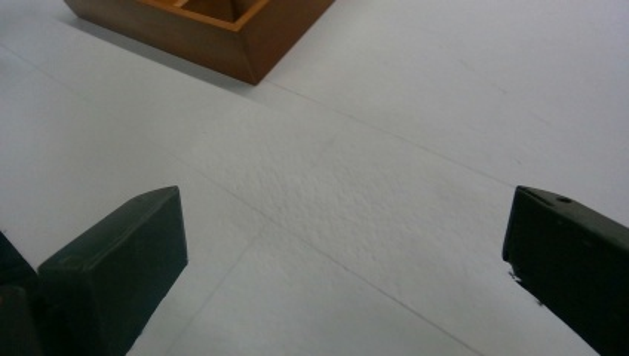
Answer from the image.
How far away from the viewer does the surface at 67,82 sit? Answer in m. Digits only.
0.297
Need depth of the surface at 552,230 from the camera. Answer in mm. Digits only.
75
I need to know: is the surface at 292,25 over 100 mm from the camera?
Yes
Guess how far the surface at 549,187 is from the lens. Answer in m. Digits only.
0.185
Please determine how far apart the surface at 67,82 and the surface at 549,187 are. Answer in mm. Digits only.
393
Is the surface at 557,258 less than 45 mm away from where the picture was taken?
No
